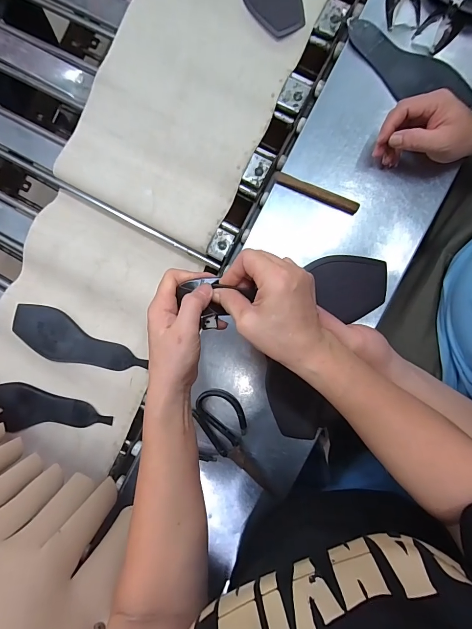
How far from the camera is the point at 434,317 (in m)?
0.536

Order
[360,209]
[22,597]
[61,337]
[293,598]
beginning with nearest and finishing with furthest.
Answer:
1. [293,598]
2. [22,597]
3. [360,209]
4. [61,337]

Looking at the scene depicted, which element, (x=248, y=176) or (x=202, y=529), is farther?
(x=248, y=176)

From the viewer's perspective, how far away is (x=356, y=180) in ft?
1.624

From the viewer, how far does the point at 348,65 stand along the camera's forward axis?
501mm

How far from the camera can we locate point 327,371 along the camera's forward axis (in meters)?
0.287

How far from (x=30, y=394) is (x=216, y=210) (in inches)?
17.28

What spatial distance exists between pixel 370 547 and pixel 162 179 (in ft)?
1.799

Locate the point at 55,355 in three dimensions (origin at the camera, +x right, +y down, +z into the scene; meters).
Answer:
(-0.298, 0.067, 0.544)

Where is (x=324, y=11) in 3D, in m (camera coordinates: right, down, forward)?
(0.142, -0.487, 0.530)

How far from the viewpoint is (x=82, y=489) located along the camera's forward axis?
0.421 meters

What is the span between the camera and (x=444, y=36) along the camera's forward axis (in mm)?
490

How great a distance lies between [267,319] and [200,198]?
0.340 meters

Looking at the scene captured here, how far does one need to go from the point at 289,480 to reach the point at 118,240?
1.540ft

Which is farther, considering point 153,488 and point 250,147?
point 250,147

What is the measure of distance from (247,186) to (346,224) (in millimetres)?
170

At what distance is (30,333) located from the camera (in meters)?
0.549

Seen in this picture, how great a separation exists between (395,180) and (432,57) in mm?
195

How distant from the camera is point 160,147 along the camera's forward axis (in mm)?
547

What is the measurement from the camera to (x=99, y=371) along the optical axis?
1.802 feet

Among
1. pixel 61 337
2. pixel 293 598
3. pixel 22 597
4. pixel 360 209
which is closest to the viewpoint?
pixel 293 598

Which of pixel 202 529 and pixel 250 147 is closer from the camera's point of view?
pixel 202 529

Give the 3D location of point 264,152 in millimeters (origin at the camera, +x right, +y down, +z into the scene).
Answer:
(47, -264, 539)
